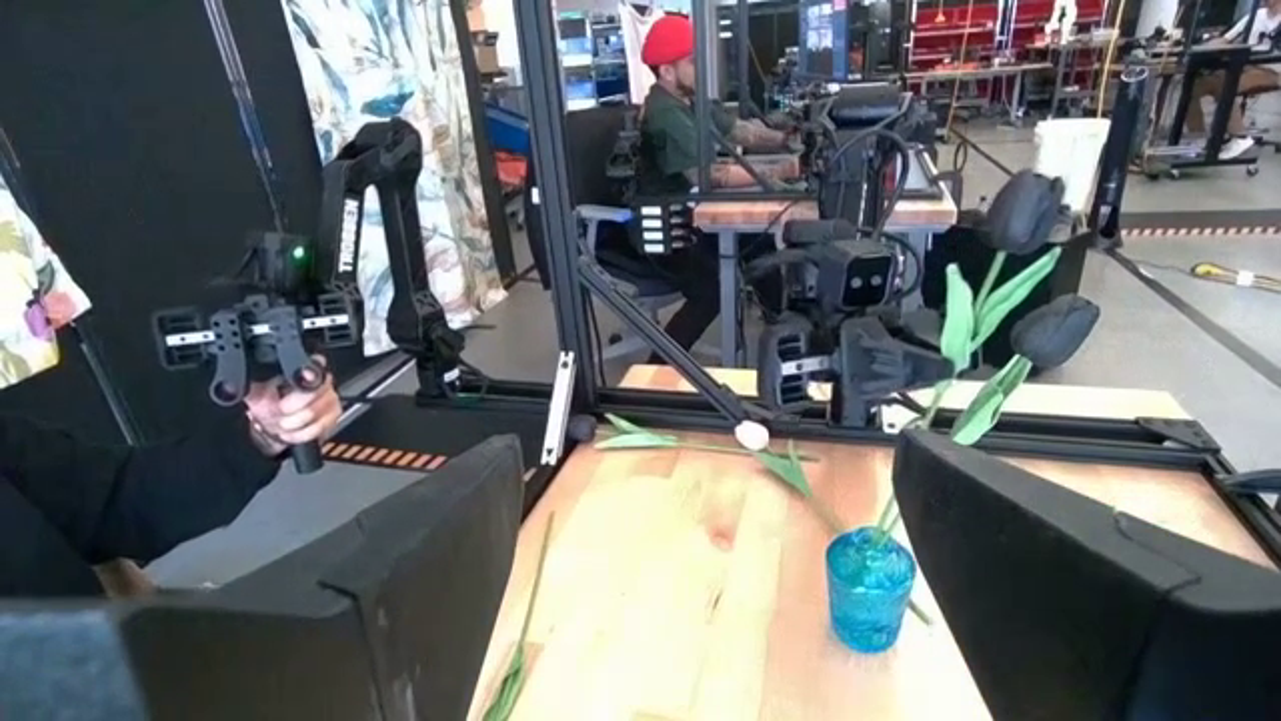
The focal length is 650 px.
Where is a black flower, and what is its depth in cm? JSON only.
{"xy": [1051, 331], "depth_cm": 37.4}
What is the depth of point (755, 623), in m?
0.57
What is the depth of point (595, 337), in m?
0.87
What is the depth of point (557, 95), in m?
0.74
